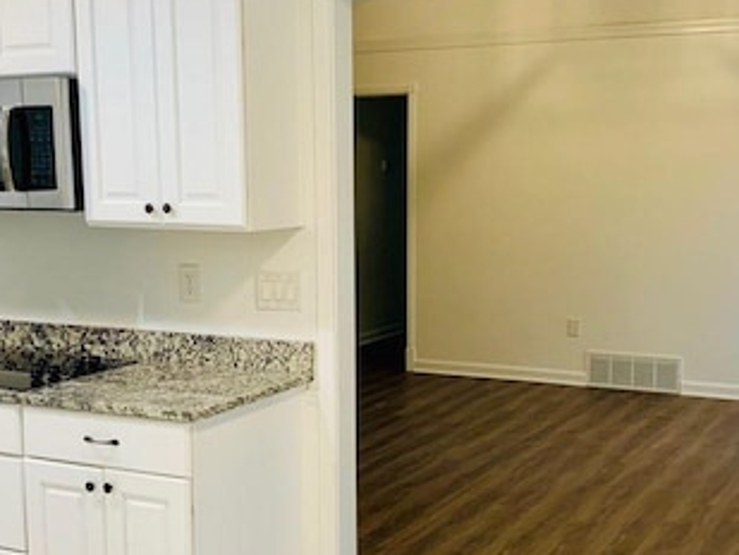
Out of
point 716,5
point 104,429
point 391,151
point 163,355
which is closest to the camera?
point 104,429

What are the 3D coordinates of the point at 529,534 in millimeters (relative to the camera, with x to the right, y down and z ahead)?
(654, 1049, 4457)

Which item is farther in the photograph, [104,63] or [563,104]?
[563,104]

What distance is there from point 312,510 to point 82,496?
0.73m

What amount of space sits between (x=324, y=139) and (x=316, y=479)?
104cm

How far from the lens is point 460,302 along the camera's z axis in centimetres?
772

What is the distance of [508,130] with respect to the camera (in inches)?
291

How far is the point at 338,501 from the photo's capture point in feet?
11.2

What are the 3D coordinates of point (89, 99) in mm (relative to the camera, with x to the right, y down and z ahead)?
(-828, -525, 3307)

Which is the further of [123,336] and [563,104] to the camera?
[563,104]

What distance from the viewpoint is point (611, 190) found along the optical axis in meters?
7.09

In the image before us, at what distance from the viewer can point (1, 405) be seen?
125 inches

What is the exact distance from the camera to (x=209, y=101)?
313 cm

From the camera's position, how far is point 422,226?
7791 mm

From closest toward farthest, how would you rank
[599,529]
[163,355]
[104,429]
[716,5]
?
[104,429] < [163,355] < [599,529] < [716,5]

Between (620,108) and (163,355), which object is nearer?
(163,355)

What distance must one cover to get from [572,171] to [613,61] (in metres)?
0.73

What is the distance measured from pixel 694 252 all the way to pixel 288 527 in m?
4.28

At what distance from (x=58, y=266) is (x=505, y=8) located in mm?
4313

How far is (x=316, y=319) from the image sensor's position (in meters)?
3.38

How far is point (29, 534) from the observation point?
3.16m

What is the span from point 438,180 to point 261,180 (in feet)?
15.1

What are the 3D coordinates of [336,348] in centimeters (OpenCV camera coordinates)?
(-10, 22, 336)
